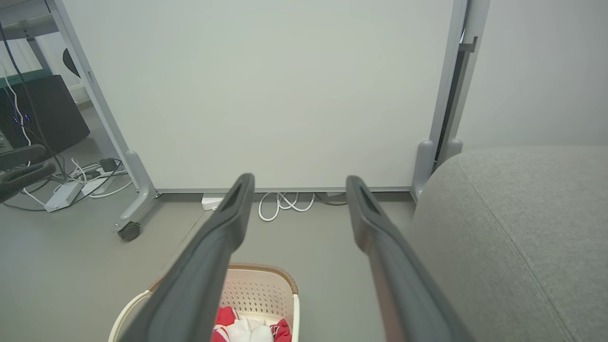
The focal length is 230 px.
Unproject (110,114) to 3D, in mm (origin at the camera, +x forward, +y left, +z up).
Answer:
(729, 618, 174)

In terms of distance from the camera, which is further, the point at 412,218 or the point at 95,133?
the point at 95,133

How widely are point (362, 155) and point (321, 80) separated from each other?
9.92 inches

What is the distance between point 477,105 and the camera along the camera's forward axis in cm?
59.4

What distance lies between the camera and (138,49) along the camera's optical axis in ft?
1.989

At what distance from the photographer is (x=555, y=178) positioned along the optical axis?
28.4cm

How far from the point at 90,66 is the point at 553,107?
127.9 centimetres

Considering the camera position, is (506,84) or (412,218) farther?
(412,218)

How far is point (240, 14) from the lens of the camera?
54.4 cm

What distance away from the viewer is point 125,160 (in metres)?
0.793

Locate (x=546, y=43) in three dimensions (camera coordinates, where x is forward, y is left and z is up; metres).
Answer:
(0.498, -0.563, 0.288)

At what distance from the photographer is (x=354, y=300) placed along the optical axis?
1.759ft

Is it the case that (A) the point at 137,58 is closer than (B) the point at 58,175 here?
Yes

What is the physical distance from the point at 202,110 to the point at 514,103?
848 mm

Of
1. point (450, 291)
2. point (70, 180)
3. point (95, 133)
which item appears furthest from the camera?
point (95, 133)

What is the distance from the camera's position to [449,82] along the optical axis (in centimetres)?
57.4

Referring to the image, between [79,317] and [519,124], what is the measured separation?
125.0 cm

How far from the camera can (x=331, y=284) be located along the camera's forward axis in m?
0.576

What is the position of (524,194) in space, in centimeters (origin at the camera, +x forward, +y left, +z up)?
(27.8, -27.5, -3.2)

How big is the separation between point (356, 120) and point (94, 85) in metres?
0.786

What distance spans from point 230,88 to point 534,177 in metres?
0.654

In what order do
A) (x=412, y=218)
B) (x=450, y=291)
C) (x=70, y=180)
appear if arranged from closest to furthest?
(x=450, y=291) → (x=412, y=218) → (x=70, y=180)

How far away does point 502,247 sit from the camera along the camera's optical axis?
0.246 m
